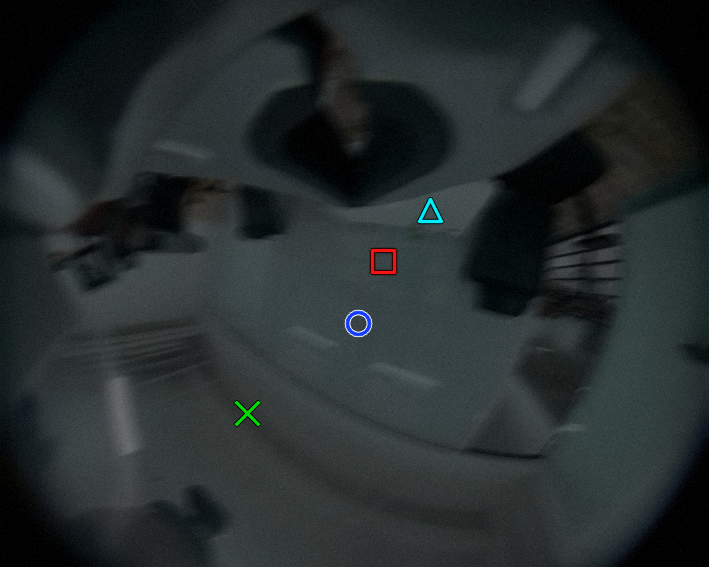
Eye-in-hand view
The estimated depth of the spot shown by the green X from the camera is two hundred eight centimetres.
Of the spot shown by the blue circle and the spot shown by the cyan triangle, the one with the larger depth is the spot shown by the blue circle.
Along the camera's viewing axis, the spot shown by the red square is one hundred seventeen centimetres out.
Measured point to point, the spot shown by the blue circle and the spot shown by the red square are fifty-one centimetres apart.
